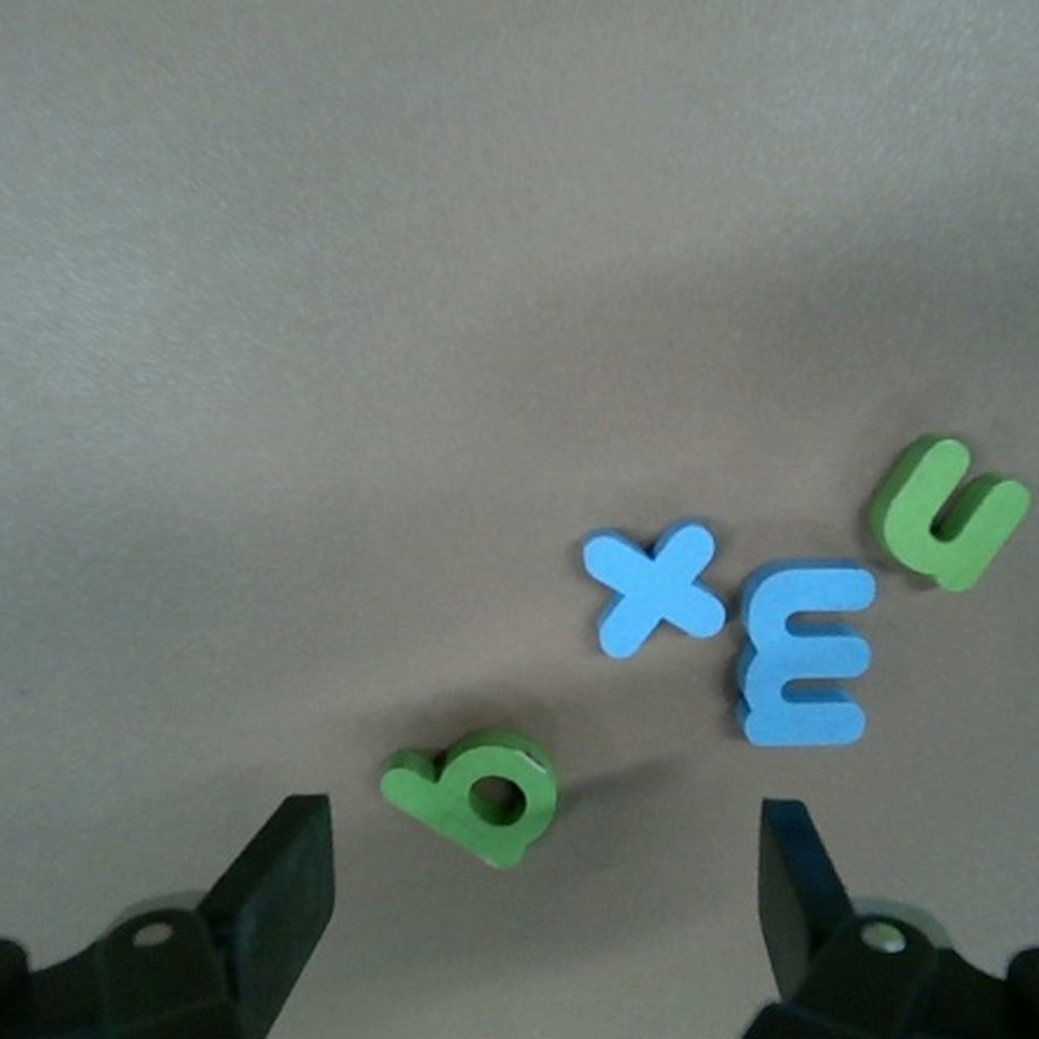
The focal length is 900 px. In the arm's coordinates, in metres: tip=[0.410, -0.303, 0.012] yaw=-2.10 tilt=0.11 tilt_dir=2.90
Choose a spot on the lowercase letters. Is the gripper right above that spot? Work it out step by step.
Lowercase letters: at (793, 651)
Where the gripper would land: (545, 820)
Error right in the image ≈ 0.049 m
Error up in the image ≈ 0.035 m
Image right, in the arm's axes = (cos(yaw), sin(yaw)) = (cos(-2.10), sin(-2.10)) = (-0.505, -0.863)
Image up, in the arm's axes = (-sin(yaw), cos(yaw)) = (0.863, -0.505)
Move = error right · image right + error up · image up = 0.049 · (-0.505, -0.863) + 0.035 · (0.863, -0.505) = (0.005, -0.060) m
Goal = tip + move = (0.410, -0.303) + (0.005, -0.060) = (0.415, -0.363) m
Distance to move = √(0.005² + (-0.060)²) = 0.060 m
Lined up (within 0.02 m)? 0.060 ≥ 0.02, so no
